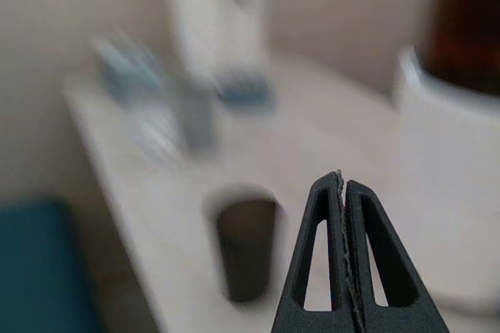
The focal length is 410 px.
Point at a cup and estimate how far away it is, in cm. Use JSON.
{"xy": [245, 248], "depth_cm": 40.9}
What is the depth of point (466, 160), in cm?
36.8
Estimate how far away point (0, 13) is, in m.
0.935
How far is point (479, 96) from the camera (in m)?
0.347
